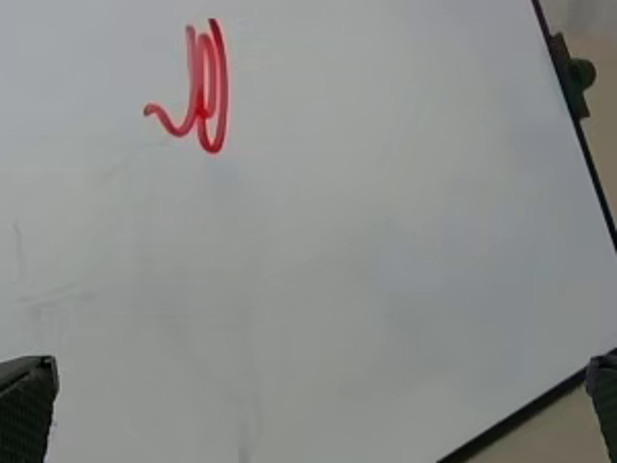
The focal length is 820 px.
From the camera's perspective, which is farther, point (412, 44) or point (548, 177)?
point (548, 177)

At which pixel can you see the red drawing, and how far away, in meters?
[194, 91], 0.199 meters

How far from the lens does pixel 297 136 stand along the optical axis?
0.22 metres

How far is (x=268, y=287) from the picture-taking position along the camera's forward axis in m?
0.20

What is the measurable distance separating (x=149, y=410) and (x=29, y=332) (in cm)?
3.0

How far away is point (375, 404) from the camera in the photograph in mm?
213

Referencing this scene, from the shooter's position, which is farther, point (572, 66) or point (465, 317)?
point (572, 66)

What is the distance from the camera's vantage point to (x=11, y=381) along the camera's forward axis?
86 millimetres

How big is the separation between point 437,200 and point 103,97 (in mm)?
112

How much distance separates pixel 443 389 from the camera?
232mm

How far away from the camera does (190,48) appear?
20.1cm

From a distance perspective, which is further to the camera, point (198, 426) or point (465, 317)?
point (465, 317)

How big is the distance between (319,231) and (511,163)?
96 mm

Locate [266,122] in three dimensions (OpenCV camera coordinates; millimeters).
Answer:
(-11, -28, 213)

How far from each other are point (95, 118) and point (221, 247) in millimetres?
41

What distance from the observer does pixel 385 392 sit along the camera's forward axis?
0.712 ft

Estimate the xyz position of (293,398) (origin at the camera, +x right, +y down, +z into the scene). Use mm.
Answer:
(-4, 41, 195)

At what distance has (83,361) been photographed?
159mm
